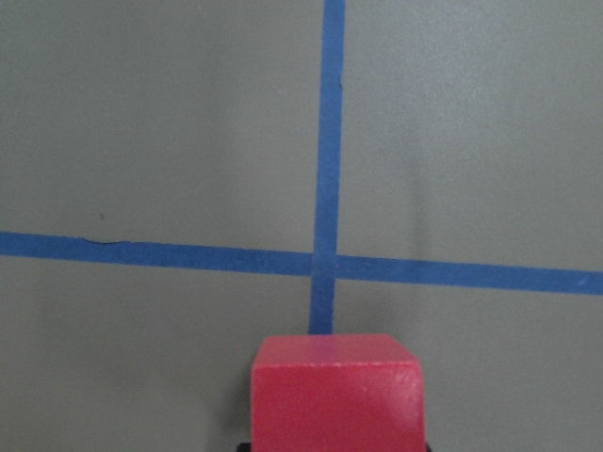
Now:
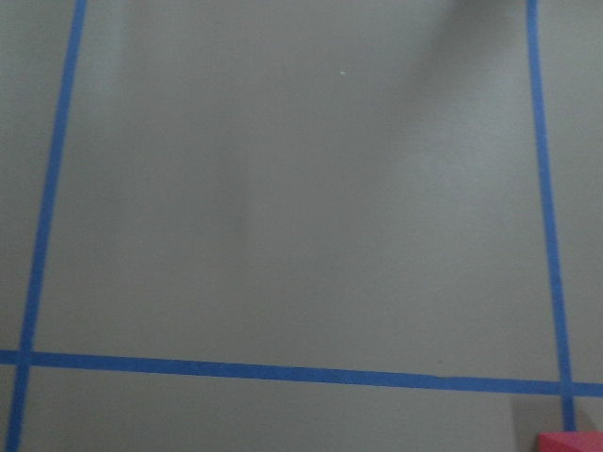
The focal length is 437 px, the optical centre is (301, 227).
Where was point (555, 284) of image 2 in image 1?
[323, 90]
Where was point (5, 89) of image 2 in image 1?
out of view
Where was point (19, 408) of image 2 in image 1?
out of view
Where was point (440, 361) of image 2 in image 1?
[102, 215]
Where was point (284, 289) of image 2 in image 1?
out of view
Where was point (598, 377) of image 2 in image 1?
[385, 246]
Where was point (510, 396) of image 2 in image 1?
[219, 276]
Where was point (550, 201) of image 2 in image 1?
out of view
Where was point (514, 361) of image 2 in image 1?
[235, 216]
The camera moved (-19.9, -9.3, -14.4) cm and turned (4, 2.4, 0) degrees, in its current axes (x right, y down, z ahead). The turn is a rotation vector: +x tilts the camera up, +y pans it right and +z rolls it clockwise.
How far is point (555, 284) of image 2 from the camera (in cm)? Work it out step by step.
In image 1: (323, 90)
Lens distortion: small
Without the rotation = (323, 90) rotated by (-4, -2.4, 0) degrees = (304, 123)
Parallax in x = 304 - 555 = -251 px
Pixels from centre = 304 - 301 = 3 px
Depth = (focal length * move right - pixels from centre * move ahead) / parallax = (437 * (-19.9) - 3 * (-14.4)) / (-251) = (-8696.3 - (-43.2)) / (-251) = -8653.1 / (-251) = 34.5 cm
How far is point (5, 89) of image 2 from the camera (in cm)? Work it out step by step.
In image 1: out of view, so can't triangulate
Depth ≈ 35.5 cm
